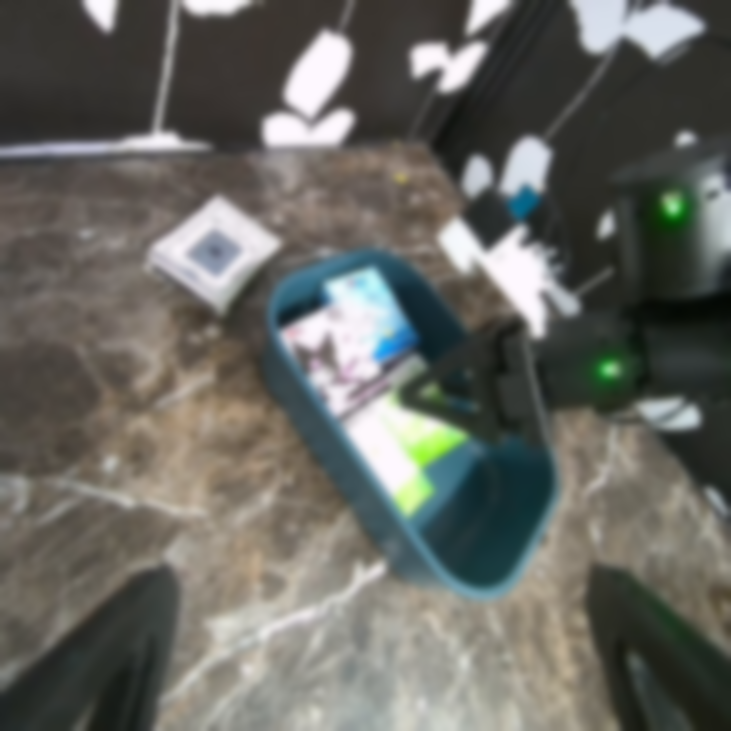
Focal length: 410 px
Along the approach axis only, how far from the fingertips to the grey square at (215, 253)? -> 26.2 cm
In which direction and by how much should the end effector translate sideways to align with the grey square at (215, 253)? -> 13.8 cm to the left
